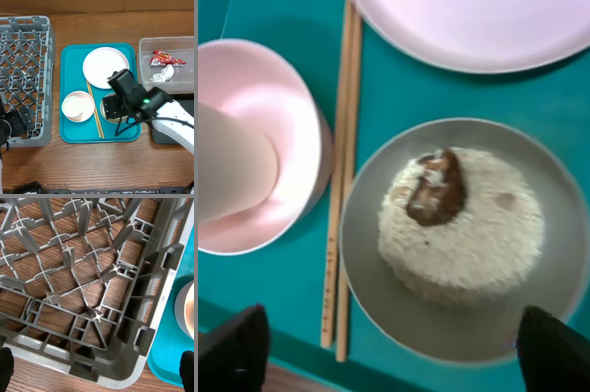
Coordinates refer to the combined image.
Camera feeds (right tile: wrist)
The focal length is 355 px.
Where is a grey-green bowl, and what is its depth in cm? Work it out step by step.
Pixel: (559, 294)
Edge pixels: (363, 311), (564, 168)
Size in pixels = √((564 − 363)² + (311 − 168)²) = 247 px
True size ≈ 12.0 cm
Depth = focal length × true size / size in pixels = 355 × 12.0 / 247 = 17.2 cm
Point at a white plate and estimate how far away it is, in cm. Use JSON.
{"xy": [504, 26], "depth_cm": 20.0}
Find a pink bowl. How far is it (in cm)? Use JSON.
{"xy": [282, 109], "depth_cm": 22.9}
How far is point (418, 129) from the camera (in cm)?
18.3
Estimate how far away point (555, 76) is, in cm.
20.4
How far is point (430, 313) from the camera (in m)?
0.20
